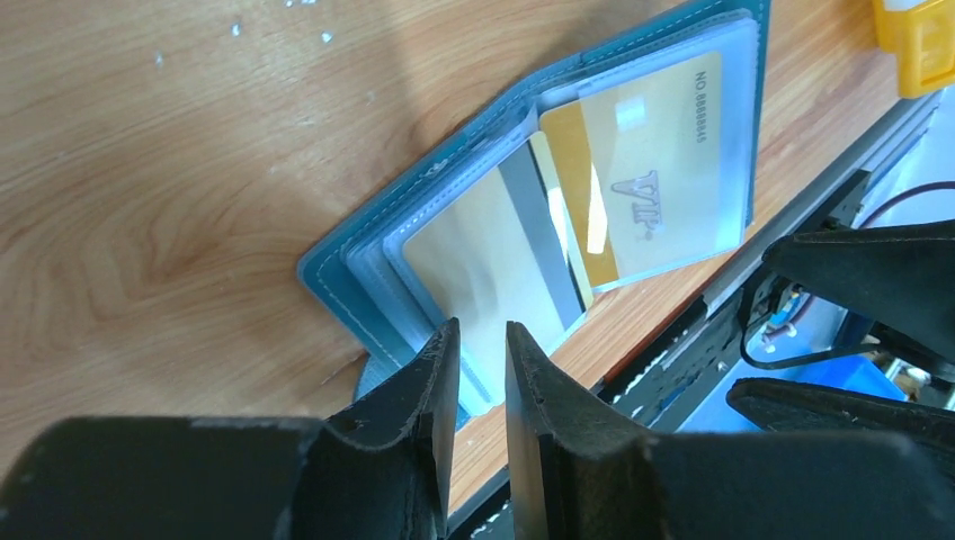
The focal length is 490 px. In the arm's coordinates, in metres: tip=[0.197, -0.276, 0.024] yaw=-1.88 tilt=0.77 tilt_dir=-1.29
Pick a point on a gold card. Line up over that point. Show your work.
Gold card: at (634, 135)
Spot straight below the gripper: (468, 321)
Offset right in the picture ≈ 0.053 m
Offset up in the picture ≈ 0.054 m
Picture right, in the arm's axes = (cos(yaw), sin(yaw)) = (cos(-1.88), sin(-1.88)) = (-0.304, -0.953)
Picture up, in the arm's axes = (-sin(yaw), cos(yaw)) = (0.953, -0.304)
Move = offset right · picture right + offset up · picture up = 0.053 · (-0.304, -0.953) + 0.054 · (0.953, -0.304) = (0.035, -0.067) m
Target = tip + move = (0.197, -0.276) + (0.035, -0.067) = (0.232, -0.343) m
Length of the move = √(0.035² + (-0.067)²) = 0.076 m
Lined up already (within 0.02 m)? 0.076 ≥ 0.02, so no
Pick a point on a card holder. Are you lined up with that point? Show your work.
Card holder: at (359, 275)
Spot straight below the gripper: (468, 321)
Offset right in the picture ≈ -0.033 m
Offset up in the picture ≈ 0.026 m
Picture right, in the arm's axes = (cos(yaw), sin(yaw)) = (cos(-1.88), sin(-1.88)) = (-0.304, -0.953)
Picture up, in the arm's axes = (-sin(yaw), cos(yaw)) = (0.953, -0.304)
Move = offset right · picture right + offset up · picture up = -0.033 · (-0.304, -0.953) + 0.026 · (0.953, -0.304) = (0.035, 0.024) m
Target = tip + move = (0.197, -0.276) + (0.035, 0.024) = (0.232, -0.252) m
Length of the move = √(0.035² + 0.024²) = 0.042 m
Lined up (within 0.02 m)? 0.042 ≥ 0.02, so no
